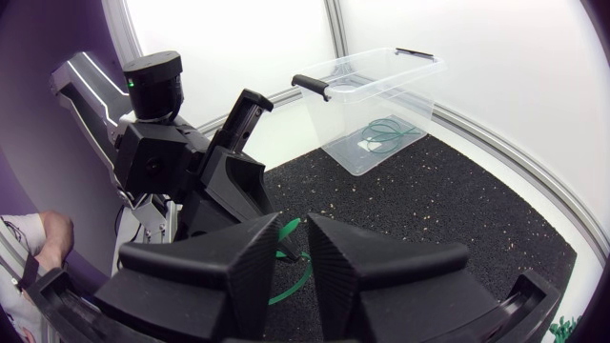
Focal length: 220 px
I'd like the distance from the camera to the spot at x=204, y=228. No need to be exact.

139 mm

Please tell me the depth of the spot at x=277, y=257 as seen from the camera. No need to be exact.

125 mm

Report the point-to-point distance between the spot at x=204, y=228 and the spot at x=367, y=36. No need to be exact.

765 mm

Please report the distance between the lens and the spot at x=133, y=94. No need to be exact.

144 mm

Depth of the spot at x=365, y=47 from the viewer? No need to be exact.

681 mm

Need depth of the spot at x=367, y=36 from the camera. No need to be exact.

642 mm

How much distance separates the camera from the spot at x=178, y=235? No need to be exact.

167 mm

